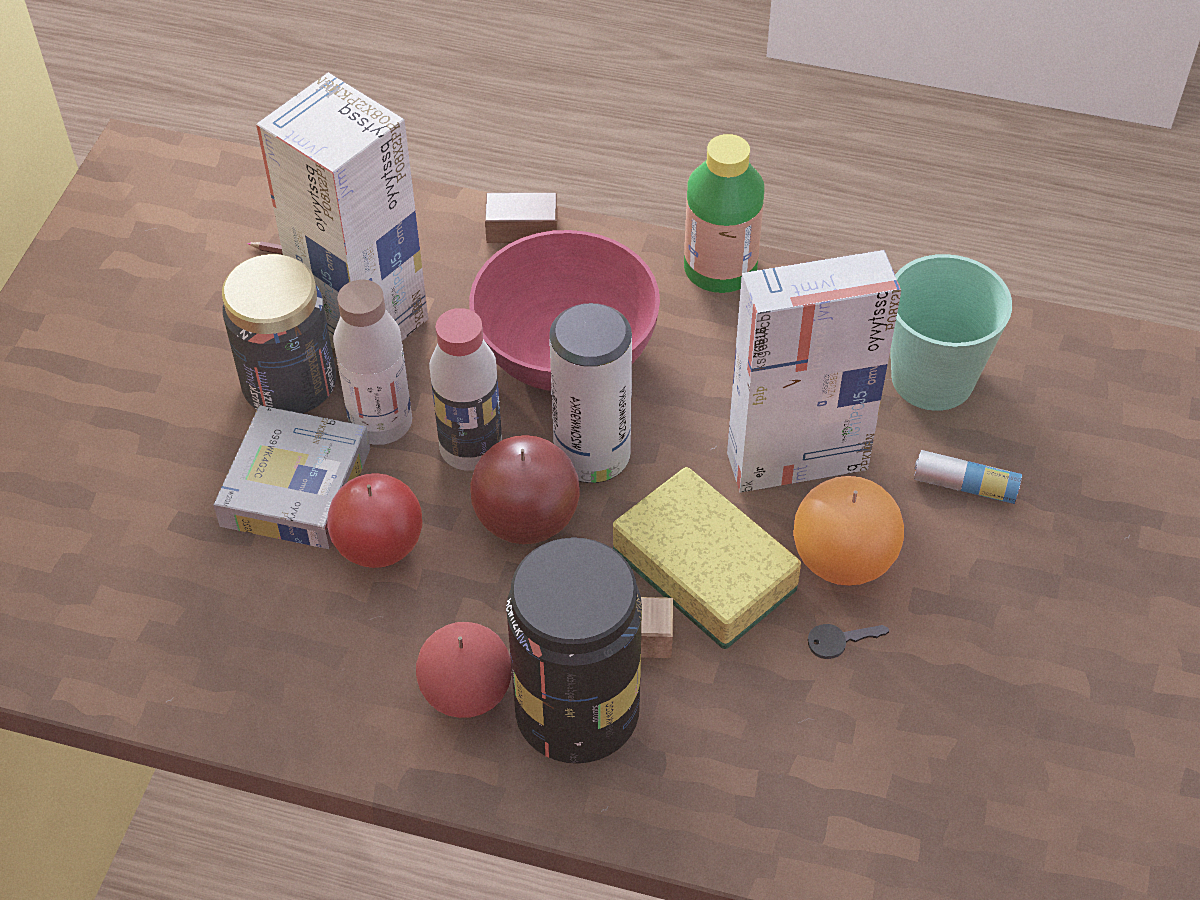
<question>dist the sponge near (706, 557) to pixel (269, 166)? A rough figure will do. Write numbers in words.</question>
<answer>Thirty-nine centimetres</answer>
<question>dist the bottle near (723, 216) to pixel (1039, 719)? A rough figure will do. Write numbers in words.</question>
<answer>Forty-two centimetres</answer>
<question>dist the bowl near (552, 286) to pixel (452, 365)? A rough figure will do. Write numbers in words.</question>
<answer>Eighteen centimetres</answer>
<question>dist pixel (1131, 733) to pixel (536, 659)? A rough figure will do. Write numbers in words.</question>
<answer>Thirty-nine centimetres</answer>
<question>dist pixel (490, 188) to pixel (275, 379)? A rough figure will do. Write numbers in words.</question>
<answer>One hundred thirty-seven centimetres</answer>
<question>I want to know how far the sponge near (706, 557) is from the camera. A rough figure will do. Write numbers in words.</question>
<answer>One hundred nineteen centimetres</answer>
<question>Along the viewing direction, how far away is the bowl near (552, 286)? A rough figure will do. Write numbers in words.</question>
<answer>One hundred thirty-five centimetres</answer>
